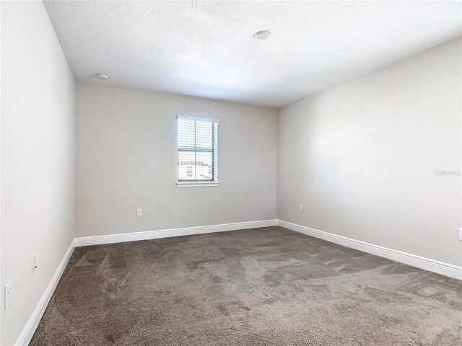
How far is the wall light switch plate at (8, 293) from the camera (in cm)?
133.6
